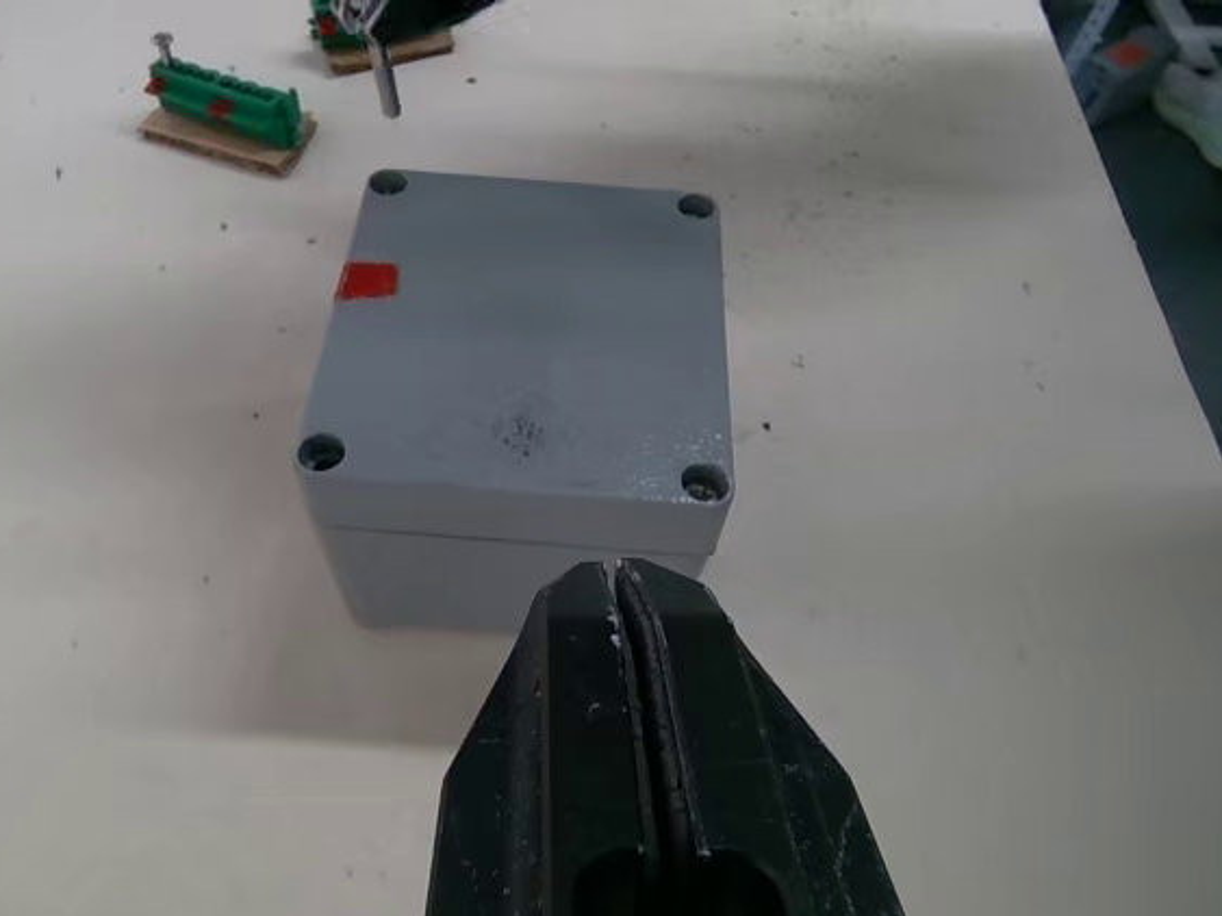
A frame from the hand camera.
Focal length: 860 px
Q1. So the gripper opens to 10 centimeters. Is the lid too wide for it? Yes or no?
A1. No

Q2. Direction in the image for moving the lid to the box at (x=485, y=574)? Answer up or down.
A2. Down

